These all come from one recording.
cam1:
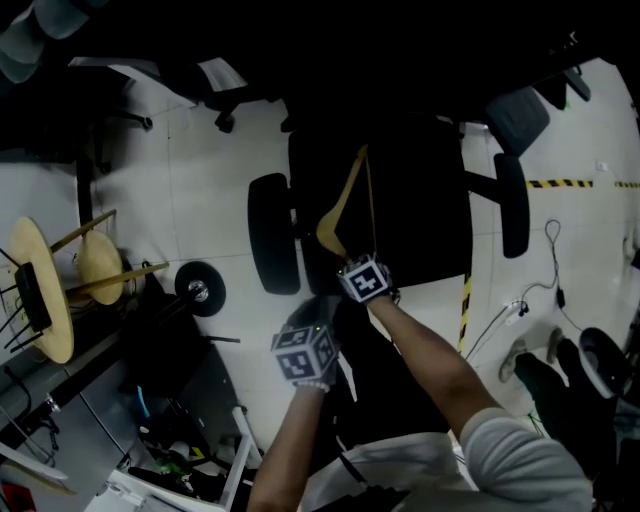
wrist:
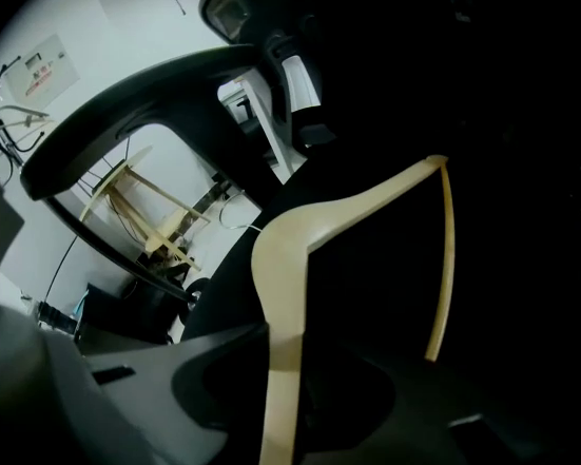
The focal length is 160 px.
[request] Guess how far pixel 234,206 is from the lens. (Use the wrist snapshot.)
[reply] About 1273mm
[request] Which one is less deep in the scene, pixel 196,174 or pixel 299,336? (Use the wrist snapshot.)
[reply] Pixel 299,336
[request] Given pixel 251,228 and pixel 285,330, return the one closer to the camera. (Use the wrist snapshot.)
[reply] Pixel 285,330
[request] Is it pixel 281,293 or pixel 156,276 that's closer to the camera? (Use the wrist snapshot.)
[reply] Pixel 281,293
